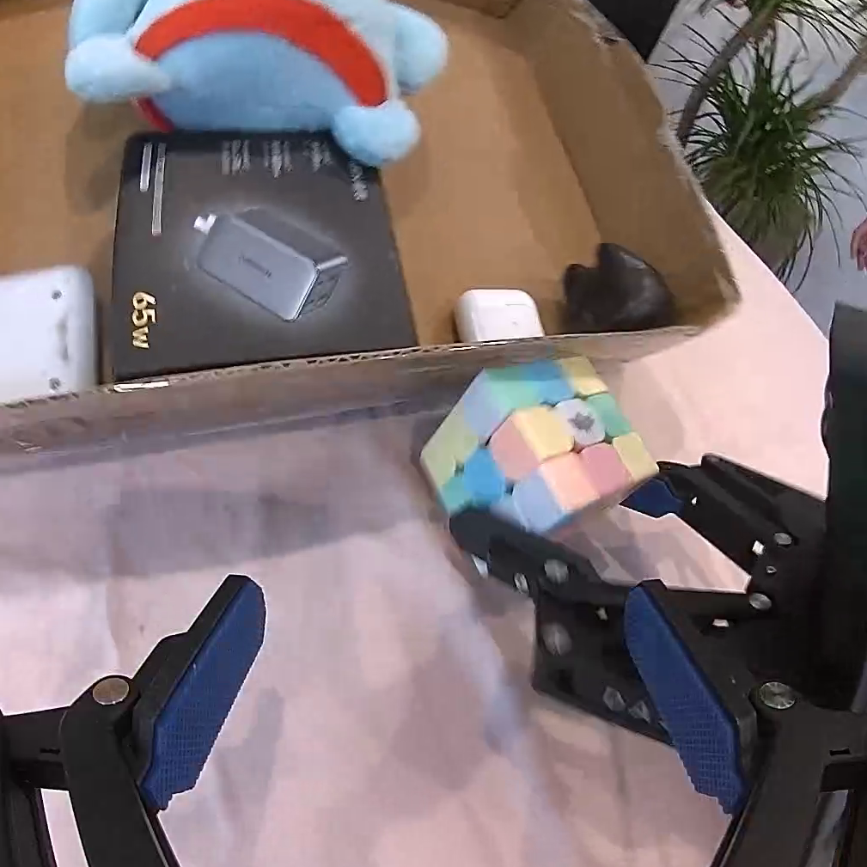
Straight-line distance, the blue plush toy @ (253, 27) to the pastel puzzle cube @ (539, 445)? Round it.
It's about 7 in.

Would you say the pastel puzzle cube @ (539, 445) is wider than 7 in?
No

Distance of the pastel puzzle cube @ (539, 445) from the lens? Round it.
Roughly 7 in.

